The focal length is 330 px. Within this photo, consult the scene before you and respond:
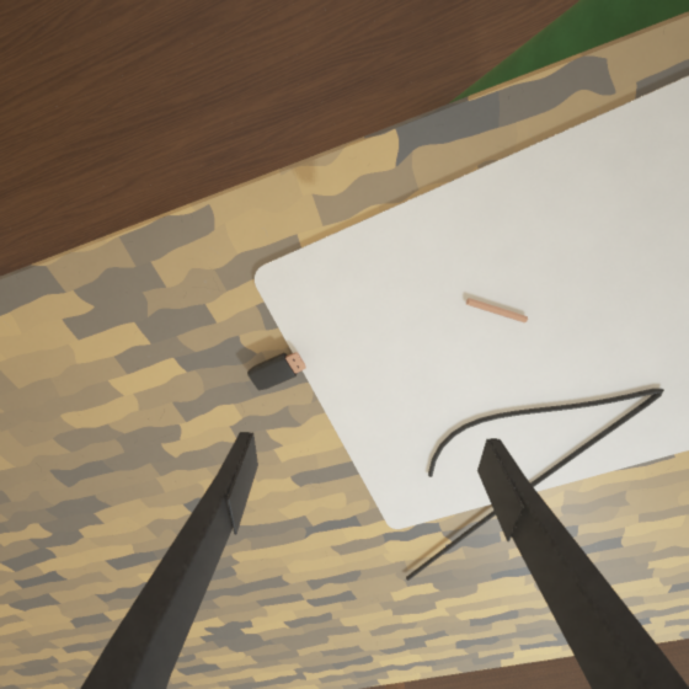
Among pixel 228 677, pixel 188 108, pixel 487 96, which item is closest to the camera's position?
pixel 487 96

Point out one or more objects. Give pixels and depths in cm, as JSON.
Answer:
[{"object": "plug", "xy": [276, 370], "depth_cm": 23.4}]

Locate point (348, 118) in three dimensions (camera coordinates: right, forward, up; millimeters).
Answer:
(12, 945, 651)

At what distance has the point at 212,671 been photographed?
45.9 centimetres

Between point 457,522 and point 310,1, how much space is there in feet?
3.889

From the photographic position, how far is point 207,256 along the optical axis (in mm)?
211

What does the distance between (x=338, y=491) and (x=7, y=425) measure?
0.928ft

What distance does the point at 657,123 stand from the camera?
0.586ft

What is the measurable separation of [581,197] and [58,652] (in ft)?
2.482

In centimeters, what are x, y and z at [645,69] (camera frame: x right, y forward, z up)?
(15.7, 17.1, 14.3)

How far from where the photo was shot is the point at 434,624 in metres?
0.408

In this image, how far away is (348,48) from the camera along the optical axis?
877mm

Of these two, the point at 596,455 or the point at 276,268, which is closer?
the point at 276,268

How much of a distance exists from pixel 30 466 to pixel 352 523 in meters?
0.296

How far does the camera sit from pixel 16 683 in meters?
0.472

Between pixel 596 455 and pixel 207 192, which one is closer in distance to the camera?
pixel 596 455

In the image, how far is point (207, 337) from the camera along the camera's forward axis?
0.774 ft

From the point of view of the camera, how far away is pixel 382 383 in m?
0.250
